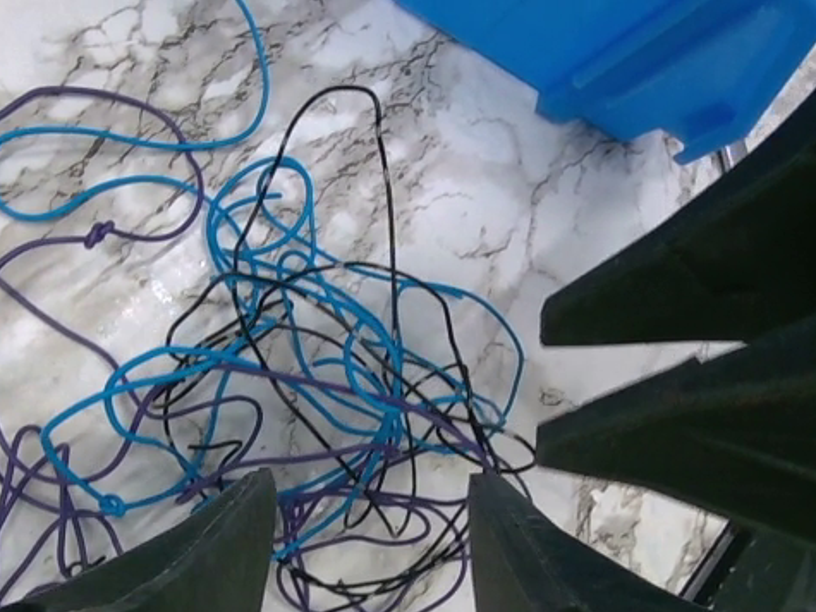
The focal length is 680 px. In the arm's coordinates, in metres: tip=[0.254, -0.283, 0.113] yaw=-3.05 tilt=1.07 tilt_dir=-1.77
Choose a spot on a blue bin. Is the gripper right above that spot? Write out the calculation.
Blue bin: at (688, 62)
Going straight down, the gripper lands at: (256, 491)
Gap right in the picture: about 0.139 m
Gap up in the picture: about 0.160 m
Picture right, in the arm's axes = (cos(yaw), sin(yaw)) = (cos(-3.05), sin(-3.05)) = (-0.996, -0.091)
Picture up, in the arm's axes = (-sin(yaw), cos(yaw)) = (0.091, -0.996)
Move = gap right * picture right + gap up * picture up = 0.139 * (-0.996, -0.091) + 0.160 * (0.091, -0.996) = (-0.124, -0.172) m
New position = tip + move = (0.254, -0.283) + (-0.124, -0.172) = (0.130, -0.455) m
Length of the move = sqrt((-0.124)^2 + (-0.172)^2) = 0.212 m
Lined up (within 0.02 m)? 0.212 >= 0.02, so no
